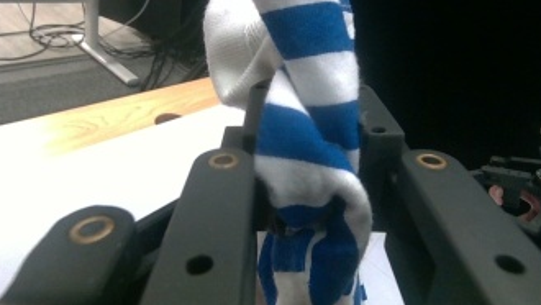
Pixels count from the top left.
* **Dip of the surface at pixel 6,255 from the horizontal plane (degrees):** 0
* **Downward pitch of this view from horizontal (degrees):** 36
